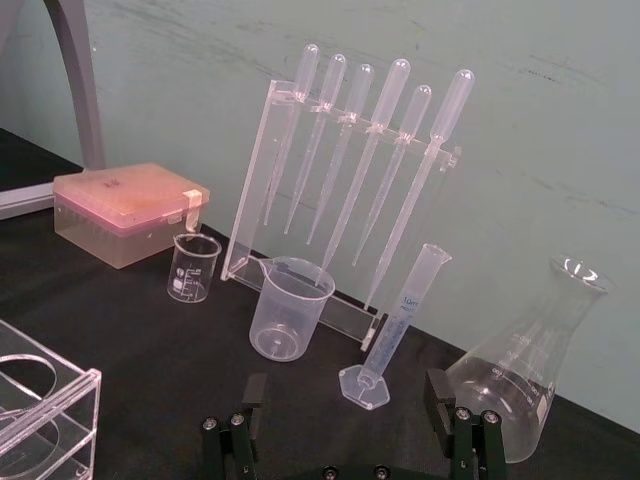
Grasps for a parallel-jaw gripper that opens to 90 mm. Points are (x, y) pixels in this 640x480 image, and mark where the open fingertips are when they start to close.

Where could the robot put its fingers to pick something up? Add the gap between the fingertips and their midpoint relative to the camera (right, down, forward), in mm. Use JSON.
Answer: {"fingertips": [[168, 251], [225, 296]], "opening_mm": 77, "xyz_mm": [-112, 23, 343]}

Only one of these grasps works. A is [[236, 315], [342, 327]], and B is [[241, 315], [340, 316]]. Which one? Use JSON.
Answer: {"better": "B", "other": "blocked"}

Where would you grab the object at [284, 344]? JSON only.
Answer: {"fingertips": [[237, 289], [335, 323]]}

